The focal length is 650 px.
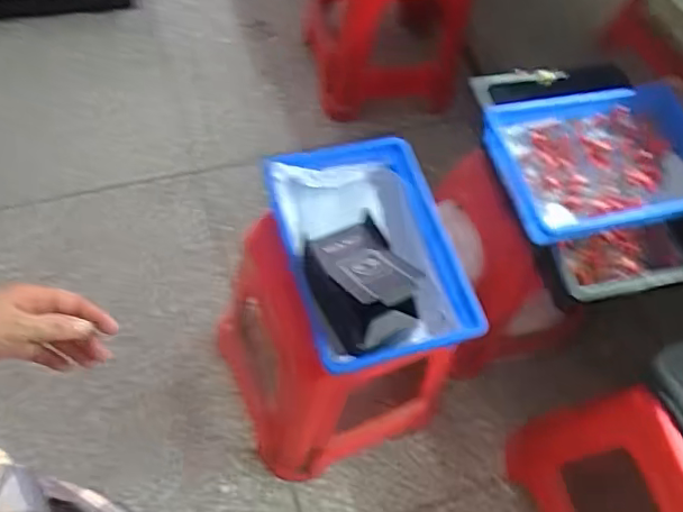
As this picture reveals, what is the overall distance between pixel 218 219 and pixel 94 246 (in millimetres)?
276

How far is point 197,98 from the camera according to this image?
1770mm

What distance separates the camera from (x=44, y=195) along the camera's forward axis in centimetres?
154.5

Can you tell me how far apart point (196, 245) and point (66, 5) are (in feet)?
2.785

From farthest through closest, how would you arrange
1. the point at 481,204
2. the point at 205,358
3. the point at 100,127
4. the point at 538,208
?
the point at 100,127, the point at 205,358, the point at 481,204, the point at 538,208

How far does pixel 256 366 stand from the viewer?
1.308 metres

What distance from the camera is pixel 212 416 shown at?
1326 millimetres

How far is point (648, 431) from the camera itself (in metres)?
0.990

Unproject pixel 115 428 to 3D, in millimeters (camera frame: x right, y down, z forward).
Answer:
(-442, 337, 1299)

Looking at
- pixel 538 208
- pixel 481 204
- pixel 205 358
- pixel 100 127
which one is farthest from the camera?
pixel 100 127

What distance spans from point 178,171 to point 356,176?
66.2 centimetres

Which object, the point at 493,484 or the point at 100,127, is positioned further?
the point at 100,127

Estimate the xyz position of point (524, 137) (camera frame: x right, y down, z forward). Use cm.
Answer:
(30.4, -19.7, 107.6)

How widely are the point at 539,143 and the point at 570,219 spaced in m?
0.170

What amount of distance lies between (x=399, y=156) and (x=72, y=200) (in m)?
0.853

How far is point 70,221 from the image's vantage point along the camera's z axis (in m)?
1.513

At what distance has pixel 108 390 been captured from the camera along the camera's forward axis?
133.2 centimetres

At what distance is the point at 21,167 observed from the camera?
1583 millimetres

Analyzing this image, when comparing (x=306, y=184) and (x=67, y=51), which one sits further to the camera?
(x=67, y=51)

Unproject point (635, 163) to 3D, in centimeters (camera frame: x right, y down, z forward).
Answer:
(48.4, -15.3, 105.8)

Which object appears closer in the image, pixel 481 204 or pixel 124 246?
pixel 481 204

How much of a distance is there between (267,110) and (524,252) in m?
0.799

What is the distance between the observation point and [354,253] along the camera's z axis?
90.1 cm
